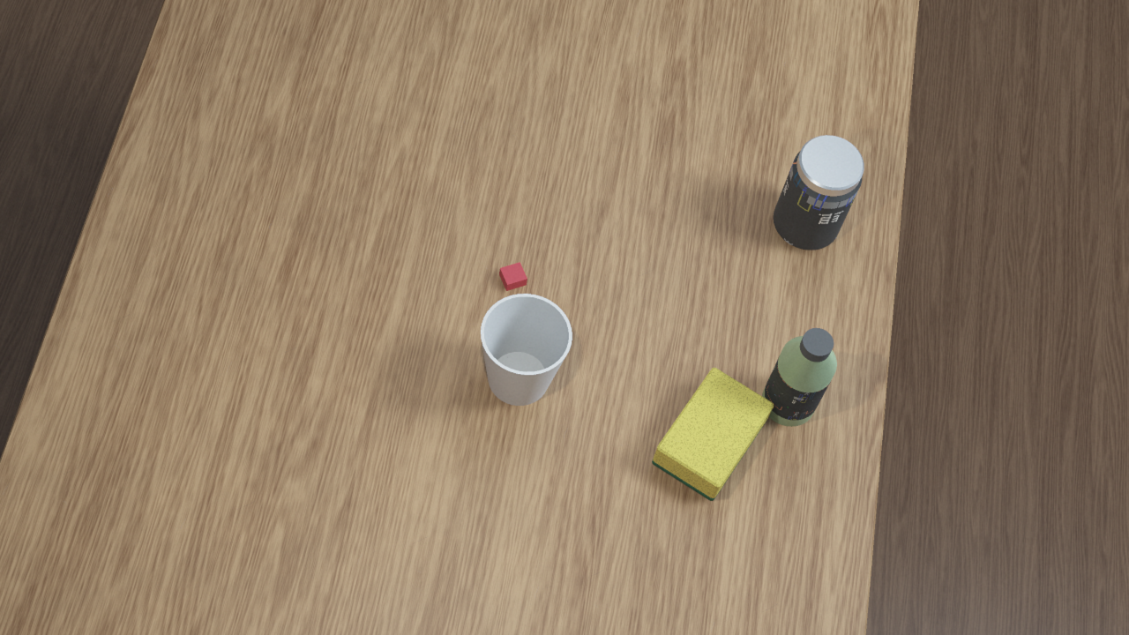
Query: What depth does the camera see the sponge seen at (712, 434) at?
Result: ~171 cm
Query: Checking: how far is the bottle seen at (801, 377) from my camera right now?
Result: ~168 cm
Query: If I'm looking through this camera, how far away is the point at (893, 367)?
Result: ~288 cm
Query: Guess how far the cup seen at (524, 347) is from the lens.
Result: ~176 cm
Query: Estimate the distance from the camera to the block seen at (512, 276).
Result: ~180 cm
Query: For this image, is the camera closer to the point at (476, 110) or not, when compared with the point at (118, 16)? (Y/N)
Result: Y
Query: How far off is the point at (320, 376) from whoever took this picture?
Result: ~174 cm
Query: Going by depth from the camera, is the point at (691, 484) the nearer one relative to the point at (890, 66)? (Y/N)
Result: Y
